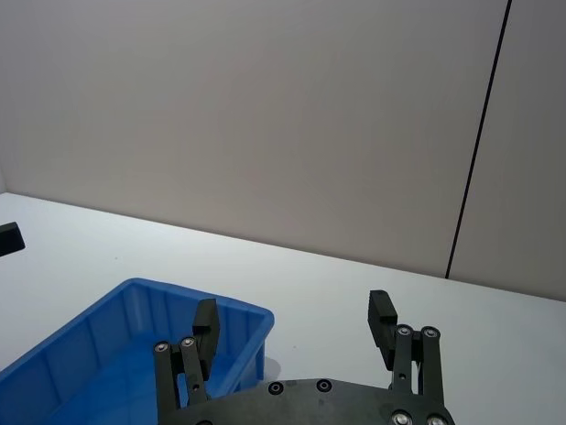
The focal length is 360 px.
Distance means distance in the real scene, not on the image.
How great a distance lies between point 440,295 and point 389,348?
41.2 centimetres

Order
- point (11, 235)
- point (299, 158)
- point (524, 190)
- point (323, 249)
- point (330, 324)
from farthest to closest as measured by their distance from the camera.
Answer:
point (323, 249)
point (299, 158)
point (524, 190)
point (330, 324)
point (11, 235)

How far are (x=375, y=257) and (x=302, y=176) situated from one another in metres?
0.178

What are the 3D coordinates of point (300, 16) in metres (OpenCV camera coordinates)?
(0.025, -0.274, 0.502)

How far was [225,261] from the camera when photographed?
22.97 inches

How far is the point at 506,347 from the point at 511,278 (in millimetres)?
145

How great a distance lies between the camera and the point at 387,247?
1.885ft

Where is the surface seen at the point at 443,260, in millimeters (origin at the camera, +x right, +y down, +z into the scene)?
(246, 74, 550)

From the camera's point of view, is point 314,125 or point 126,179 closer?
point 314,125

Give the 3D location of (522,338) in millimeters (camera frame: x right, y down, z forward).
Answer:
(286, 150, 426)

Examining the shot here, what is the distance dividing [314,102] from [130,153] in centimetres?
37.6

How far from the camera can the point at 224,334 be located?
37.6 centimetres

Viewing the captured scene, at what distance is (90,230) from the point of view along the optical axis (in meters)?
0.676

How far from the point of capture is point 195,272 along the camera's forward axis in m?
0.550

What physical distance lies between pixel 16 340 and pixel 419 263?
0.547 metres

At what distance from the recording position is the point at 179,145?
644mm

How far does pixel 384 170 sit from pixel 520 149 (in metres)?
0.174

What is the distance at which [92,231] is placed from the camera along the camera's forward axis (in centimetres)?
67.2

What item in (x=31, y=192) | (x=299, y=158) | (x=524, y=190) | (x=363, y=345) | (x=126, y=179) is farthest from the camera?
(x=31, y=192)

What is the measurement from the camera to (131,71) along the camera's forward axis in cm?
62.6

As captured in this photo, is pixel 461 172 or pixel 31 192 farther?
pixel 31 192

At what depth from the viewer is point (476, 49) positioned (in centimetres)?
44.2

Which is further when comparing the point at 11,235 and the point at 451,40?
the point at 451,40
